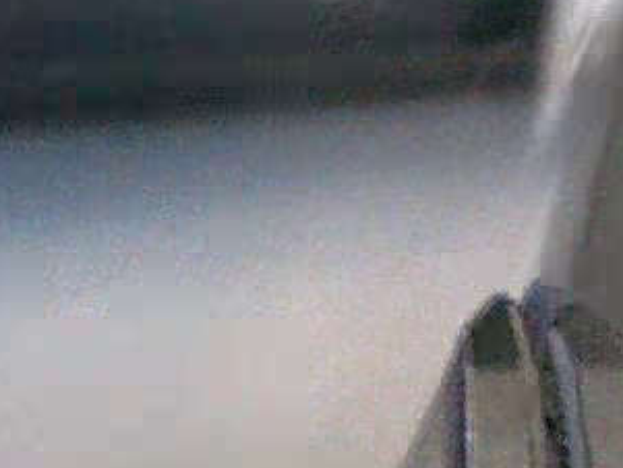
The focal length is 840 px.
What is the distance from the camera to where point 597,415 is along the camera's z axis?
3.06 inches

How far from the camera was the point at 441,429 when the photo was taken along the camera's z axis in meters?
0.082

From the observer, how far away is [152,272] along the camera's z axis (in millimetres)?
479

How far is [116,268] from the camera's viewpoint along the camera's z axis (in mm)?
472

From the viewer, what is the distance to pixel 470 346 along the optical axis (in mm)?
91

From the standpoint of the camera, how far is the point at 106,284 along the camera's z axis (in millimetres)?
469

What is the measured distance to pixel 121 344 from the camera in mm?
476
